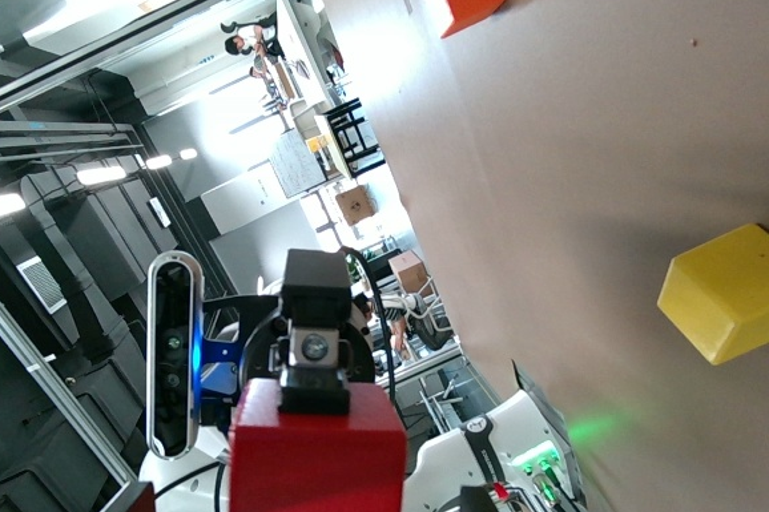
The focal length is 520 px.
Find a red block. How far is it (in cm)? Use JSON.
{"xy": [314, 479], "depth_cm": 18.3}
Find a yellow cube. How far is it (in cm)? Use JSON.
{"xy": [713, 297], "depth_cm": 26.6}
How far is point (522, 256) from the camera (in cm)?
68.2
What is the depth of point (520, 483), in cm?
93.7
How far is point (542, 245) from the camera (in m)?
0.598
